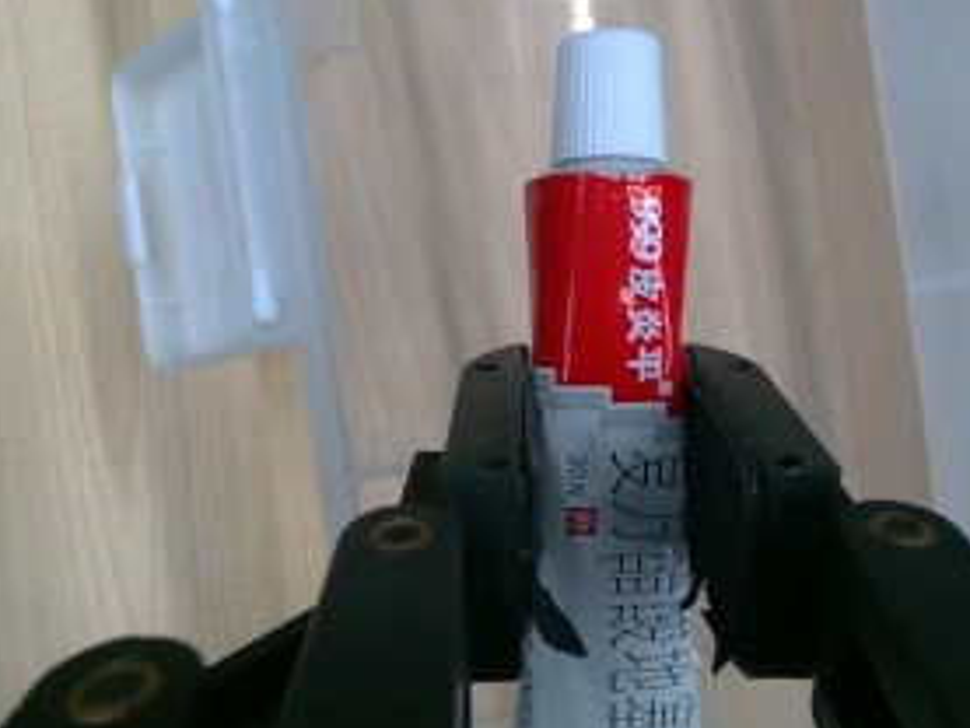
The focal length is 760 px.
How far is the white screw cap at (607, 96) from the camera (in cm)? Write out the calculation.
Real size ≈ 1.4 cm
Opposite edges: (607, 29), (607, 155)
Size in the image = 155 − 29 = 126 px
Distance from the camera = focal length × real size ÷ size in the image = 760 × 1.4 ÷ 126 = 8.4 cm
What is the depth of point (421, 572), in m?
0.063
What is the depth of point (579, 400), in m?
0.087
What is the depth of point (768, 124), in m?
0.269
